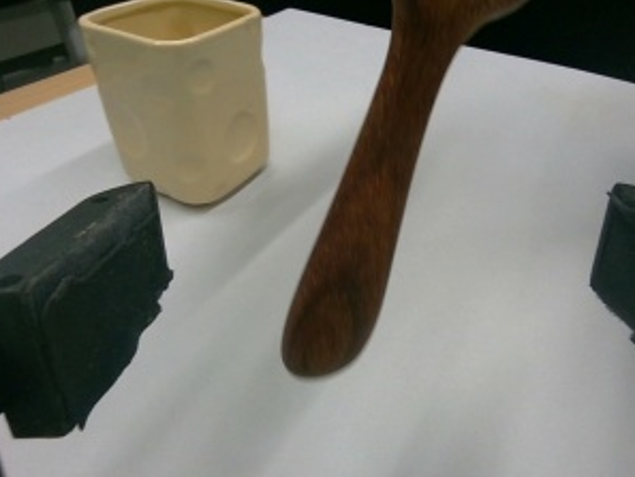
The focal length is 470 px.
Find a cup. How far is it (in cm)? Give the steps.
Location: (204, 122)
Endpoints: (107, 118), (264, 77)
Apparent span = sqrt((264 - 107)^2 + (118 - 77)^2) = 162 px
True span ≈ 9.9 cm
Distance = focal length * true span / apparent span = 470 * 9.9 / 162 = 28.7 cm
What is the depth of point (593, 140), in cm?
39.3
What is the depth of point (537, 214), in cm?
31.5
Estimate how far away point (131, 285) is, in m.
0.079
